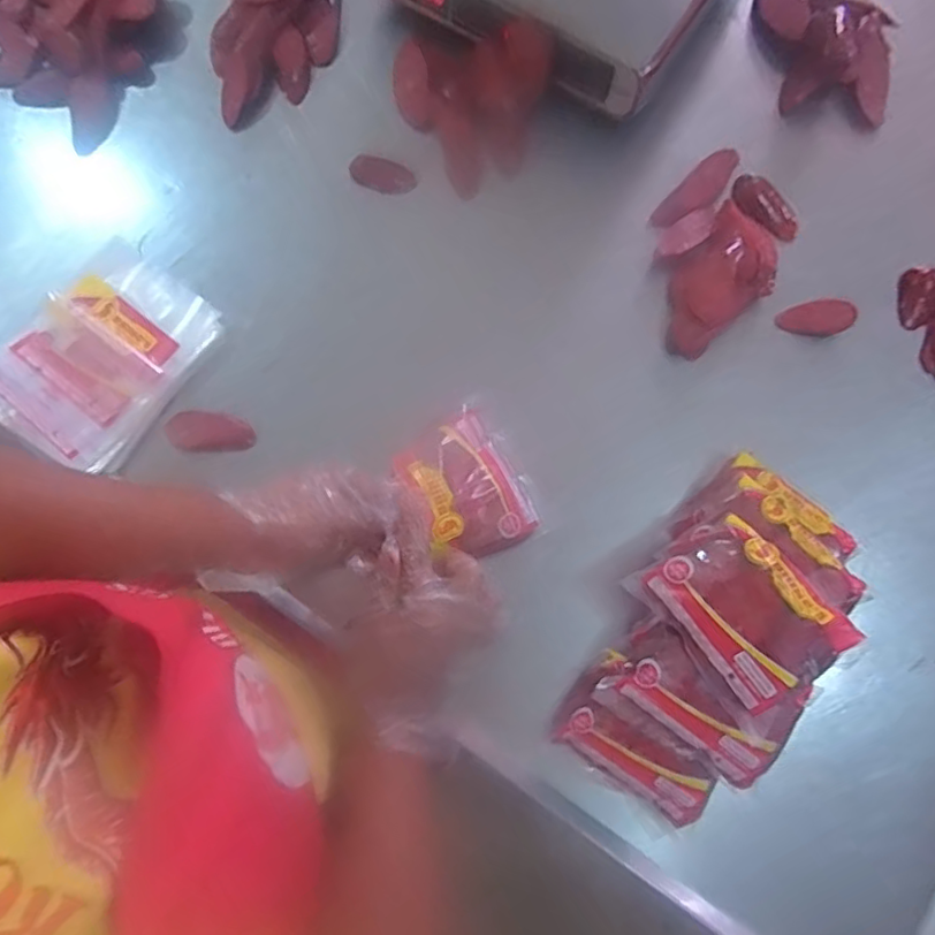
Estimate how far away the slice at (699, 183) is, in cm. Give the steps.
Edges: (659, 229), (737, 151)
Physical size ≈ 11.3 cm
Size in pixels = √((737 − 659)² + (229 − 151)²) = 110 px
Focal length ≈ 660 px
Depth = focal length × physical size / size in pixels = 660 × 11.3 / 110 = 67.8 cm
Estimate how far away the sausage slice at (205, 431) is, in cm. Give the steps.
Edges: (165, 431), (255, 431)
Physical size ≈ 8.8 cm
Size in pixels = 255 − 165 = 90 px
Depth = focal length × physical size / size in pixels = 660 × 8.8 / 90 = 64.5 cm
